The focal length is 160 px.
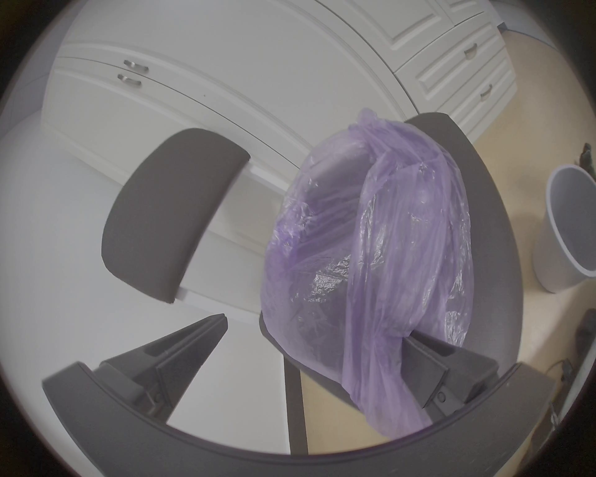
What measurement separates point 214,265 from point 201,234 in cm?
52.5

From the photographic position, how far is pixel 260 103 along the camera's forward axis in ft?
1.083

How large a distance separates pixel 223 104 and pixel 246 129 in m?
0.092

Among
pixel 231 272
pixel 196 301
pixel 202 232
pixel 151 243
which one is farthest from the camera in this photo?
pixel 231 272

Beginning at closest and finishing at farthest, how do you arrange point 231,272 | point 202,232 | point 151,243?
point 151,243 → point 202,232 → point 231,272

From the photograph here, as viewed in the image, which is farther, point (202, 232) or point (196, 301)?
point (202, 232)

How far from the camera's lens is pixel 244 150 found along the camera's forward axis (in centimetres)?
36.5

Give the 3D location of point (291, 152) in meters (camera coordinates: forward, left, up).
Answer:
(0.430, 0.017, 0.251)

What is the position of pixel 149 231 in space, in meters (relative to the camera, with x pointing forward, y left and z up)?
(0.225, 0.267, 0.014)

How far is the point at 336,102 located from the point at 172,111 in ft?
1.476

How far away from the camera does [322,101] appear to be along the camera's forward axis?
1.103 feet

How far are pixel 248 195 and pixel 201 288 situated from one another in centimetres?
47.6

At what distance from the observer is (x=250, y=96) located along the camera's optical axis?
31.3cm

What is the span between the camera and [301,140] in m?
0.408

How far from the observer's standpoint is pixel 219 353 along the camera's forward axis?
512 millimetres

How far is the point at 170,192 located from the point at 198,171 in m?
0.074

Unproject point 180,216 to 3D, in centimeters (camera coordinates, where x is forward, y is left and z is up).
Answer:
(26.2, 22.1, 4.2)

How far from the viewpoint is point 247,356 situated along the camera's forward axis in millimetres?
576

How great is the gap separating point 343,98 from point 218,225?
0.589 m

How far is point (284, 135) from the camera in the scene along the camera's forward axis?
395 millimetres

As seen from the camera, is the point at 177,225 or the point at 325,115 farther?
the point at 325,115

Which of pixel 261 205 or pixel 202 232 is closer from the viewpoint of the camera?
pixel 202 232

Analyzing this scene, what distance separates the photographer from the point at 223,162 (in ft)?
1.070
